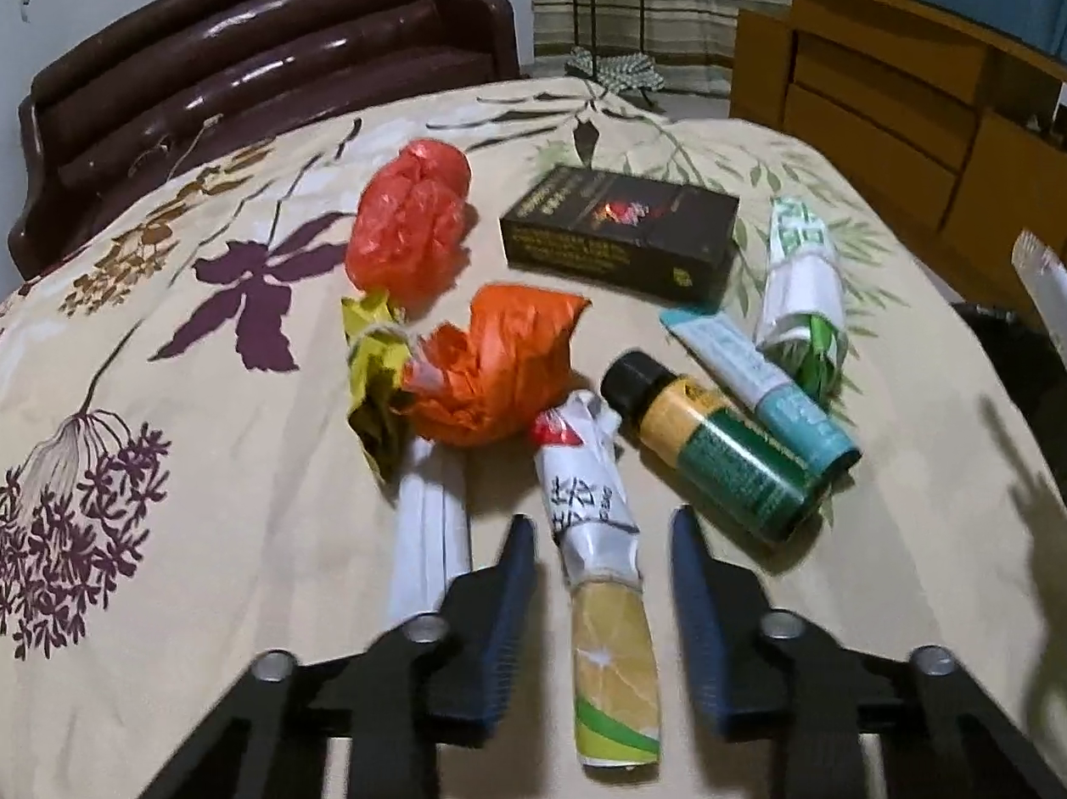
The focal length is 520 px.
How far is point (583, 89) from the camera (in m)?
0.43
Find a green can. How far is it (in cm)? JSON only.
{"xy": [722, 446], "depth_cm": 13.1}
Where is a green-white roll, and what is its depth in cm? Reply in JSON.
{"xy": [803, 289], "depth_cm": 15.7}
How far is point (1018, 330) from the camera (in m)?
0.34
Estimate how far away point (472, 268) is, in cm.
21.4
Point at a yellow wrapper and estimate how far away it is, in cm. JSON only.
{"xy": [374, 374], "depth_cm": 13.0}
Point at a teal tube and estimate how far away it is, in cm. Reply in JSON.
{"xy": [765, 382], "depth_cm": 15.5}
